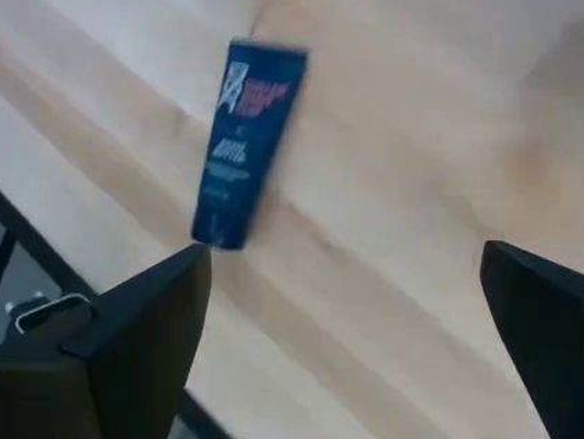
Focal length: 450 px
**Question:** Suppose you drive the end effector forward by 0.3 metres. Would you still come up short of the dark navy tube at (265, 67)? Write 1 for yes and 0 for no.
**Answer:** 0

**Question:** In the left-right direction, how far is the dark navy tube from the fingers? Tell me briefly.
**Answer:** I'd say 0.034 metres to the left.

**Question:** Figure out if the end effector must move up or down in its own image frame to point at the dark navy tube. Tell me briefly.
**Answer:** Nudge it up.

